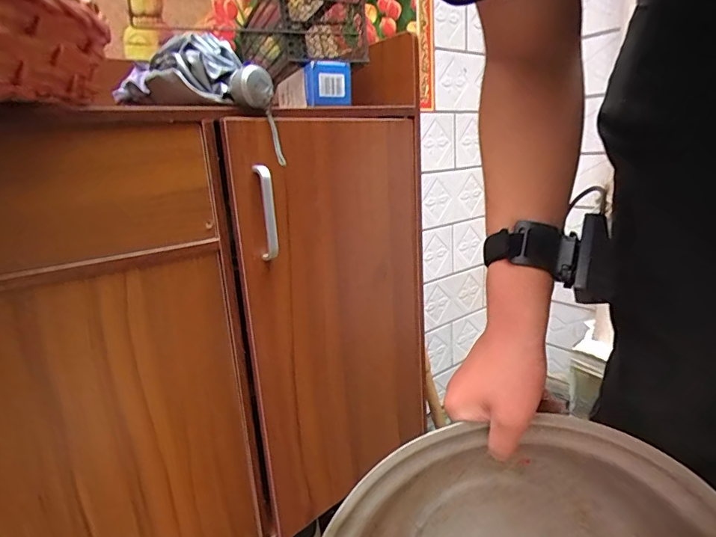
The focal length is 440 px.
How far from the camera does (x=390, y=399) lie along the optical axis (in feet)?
2.233

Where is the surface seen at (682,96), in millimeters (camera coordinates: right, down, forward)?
(287, -152, 385)

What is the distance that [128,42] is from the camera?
67.5cm

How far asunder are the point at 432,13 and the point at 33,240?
96.5 cm

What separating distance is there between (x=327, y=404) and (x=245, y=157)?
355mm

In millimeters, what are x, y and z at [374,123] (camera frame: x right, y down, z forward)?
(22, -193, 580)

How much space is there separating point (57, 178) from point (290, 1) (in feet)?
1.127

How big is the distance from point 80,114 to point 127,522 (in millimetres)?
433

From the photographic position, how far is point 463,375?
0.362 m

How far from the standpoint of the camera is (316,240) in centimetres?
54.2

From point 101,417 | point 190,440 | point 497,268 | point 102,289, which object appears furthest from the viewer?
point 190,440

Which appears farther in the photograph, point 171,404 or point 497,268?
point 171,404

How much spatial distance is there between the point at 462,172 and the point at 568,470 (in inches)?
33.53

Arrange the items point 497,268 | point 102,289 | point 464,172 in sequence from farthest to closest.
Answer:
point 464,172 > point 102,289 > point 497,268

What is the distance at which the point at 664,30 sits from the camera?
38.9cm

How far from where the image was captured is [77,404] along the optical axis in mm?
434

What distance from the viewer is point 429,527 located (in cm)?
47.3

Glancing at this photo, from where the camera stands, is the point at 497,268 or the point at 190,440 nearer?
the point at 497,268

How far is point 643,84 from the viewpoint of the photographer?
1.339 ft

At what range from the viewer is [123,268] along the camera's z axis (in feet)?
1.369

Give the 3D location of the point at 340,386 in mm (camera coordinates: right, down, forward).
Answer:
(-25, 168, 623)

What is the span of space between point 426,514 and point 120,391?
0.353 m

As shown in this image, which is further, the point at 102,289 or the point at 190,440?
the point at 190,440
